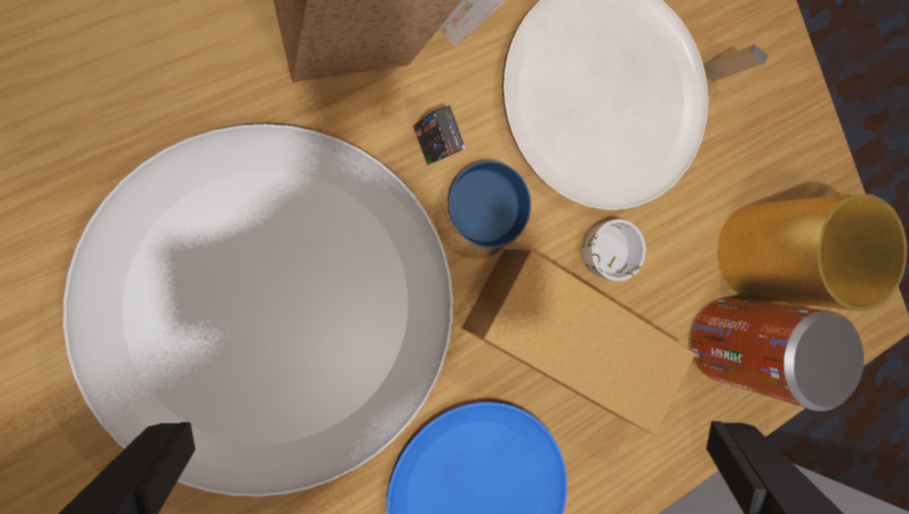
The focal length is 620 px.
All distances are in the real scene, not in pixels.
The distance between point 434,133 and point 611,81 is 7.0in.
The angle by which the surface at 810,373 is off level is 0°.
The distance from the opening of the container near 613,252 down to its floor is 0.7in.
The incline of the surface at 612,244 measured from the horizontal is 0°.
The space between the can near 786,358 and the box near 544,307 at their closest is 1.3in.
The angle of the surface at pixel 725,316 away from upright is 0°.
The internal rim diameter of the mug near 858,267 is 3.2in.
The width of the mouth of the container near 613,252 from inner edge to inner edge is 1.7in.
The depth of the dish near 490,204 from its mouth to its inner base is 0.5in.
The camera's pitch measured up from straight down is 17°.
